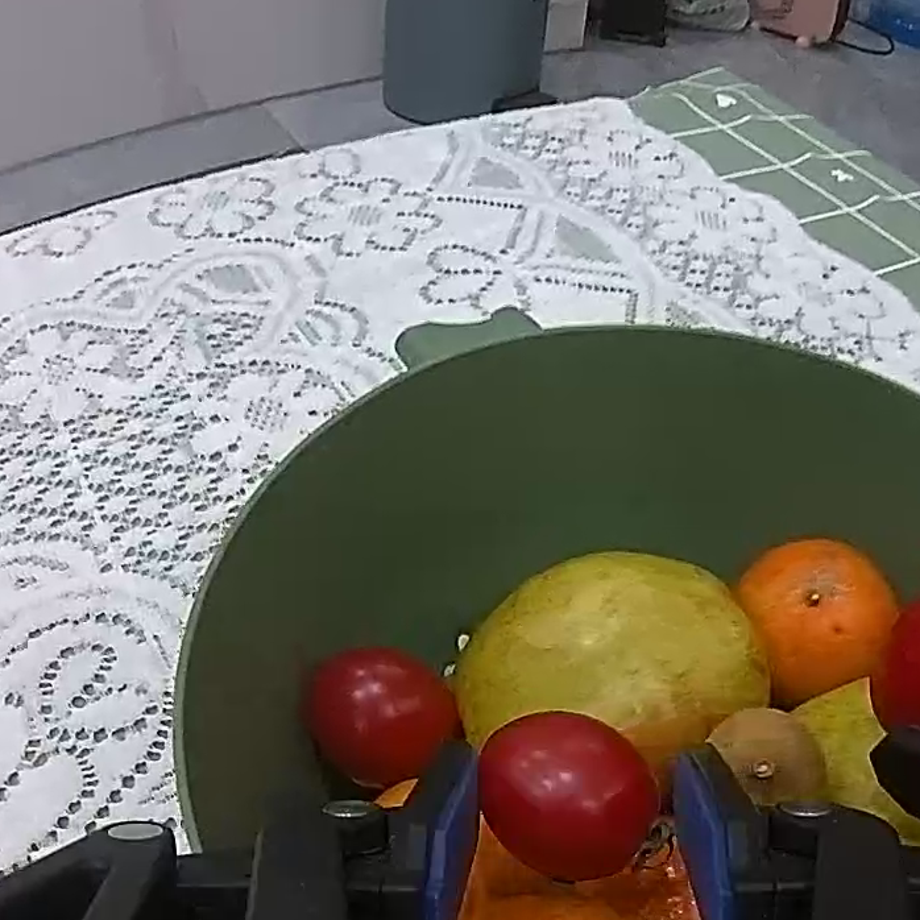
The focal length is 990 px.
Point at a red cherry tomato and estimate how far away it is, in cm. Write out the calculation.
Position in the image: (566, 798)
Edge pixels: (485, 740), (640, 844)
Size in the image = √((640 − 485)² + (844 − 740)²) = 187 px
True size ≈ 2.9 cm
Depth = focal length × true size ÷ size in the image = 990 × 2.9 ÷ 187 = 15.4 cm
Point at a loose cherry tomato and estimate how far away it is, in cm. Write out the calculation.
Position in the image: (378, 717)
Edge pixels: (328, 762), (426, 665)
Size in the image = √((426 − 328)² + (762 − 665)²) = 138 px
True size ≈ 2.9 cm
Depth = focal length × true size ÷ size in the image = 990 × 2.9 ÷ 138 = 20.8 cm
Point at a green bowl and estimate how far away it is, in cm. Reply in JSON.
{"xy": [686, 430], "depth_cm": 24.0}
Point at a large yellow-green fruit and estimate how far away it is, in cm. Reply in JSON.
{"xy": [618, 643], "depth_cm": 19.4}
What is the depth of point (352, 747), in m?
0.20
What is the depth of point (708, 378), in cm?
23.5
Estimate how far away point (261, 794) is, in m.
0.16
